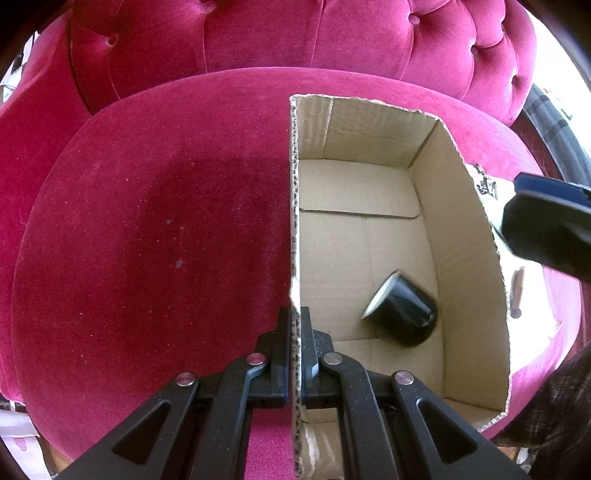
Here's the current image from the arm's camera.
(1) Which is nearer to us in this shot, the point at (x=465, y=263) or the point at (x=345, y=192)?
Solution: The point at (x=465, y=263) is closer.
(2) nearer the camera? the point at (x=325, y=317) or the point at (x=383, y=207)
Solution: It's the point at (x=325, y=317).
(3) What's the depth to the point at (x=249, y=145) (cm)?
Solution: That's 18.2 centimetres.
(4) What is the Euclidean distance between the point at (x=345, y=192) and the point at (x=325, y=317) (cm)?
Solution: The distance is about 9.3 centimetres.
(5) camera distance: the point at (x=417, y=195) less than the point at (x=201, y=349)?
Solution: no
